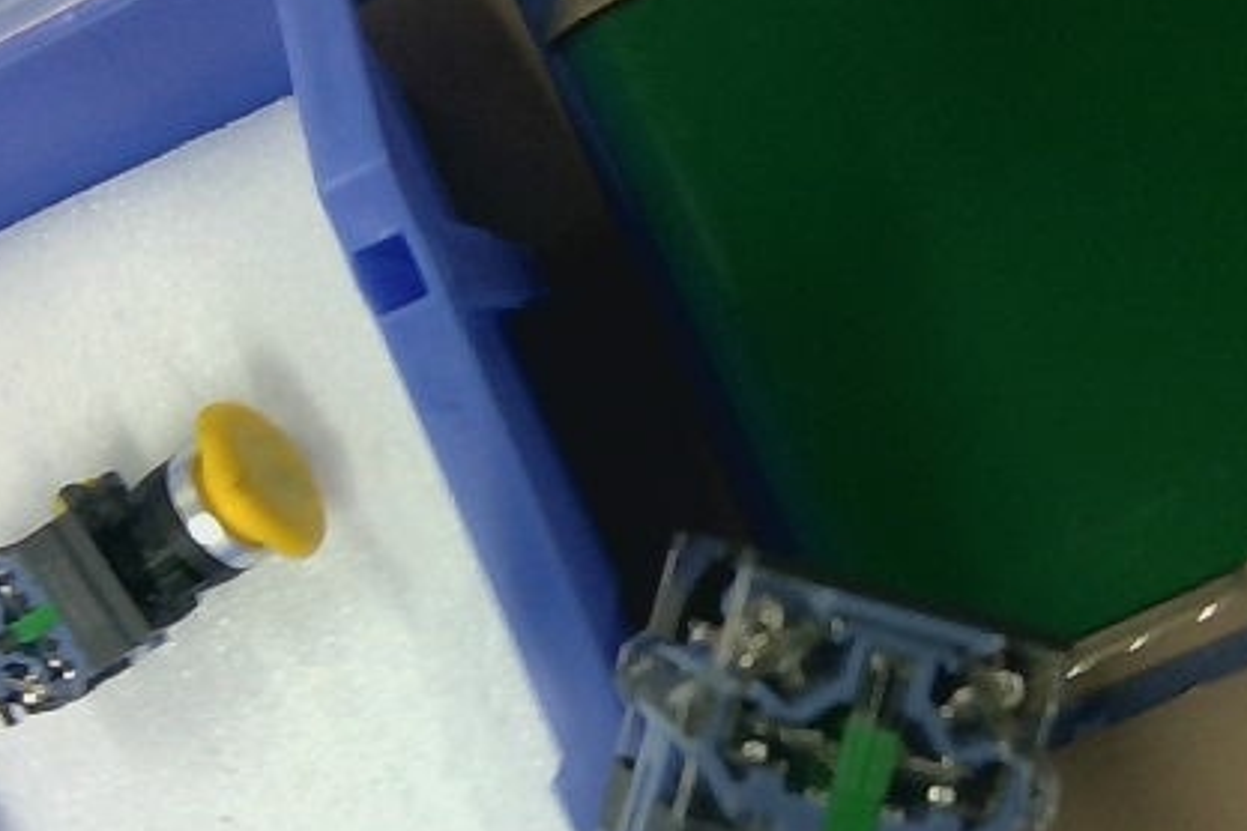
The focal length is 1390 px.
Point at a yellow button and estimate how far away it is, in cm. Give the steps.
Pixel: (258, 485)
Edge pixels: (199, 424), (319, 545)
Apparent size = √((319 - 199)² + (545 - 424)²) = 170 px
Real size ≈ 3.7 cm
Depth = focal length × real size / apparent size = 1390 × 3.7 / 170 = 30.3 cm
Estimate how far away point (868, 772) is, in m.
0.13
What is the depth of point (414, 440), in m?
0.32
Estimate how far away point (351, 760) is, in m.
0.33
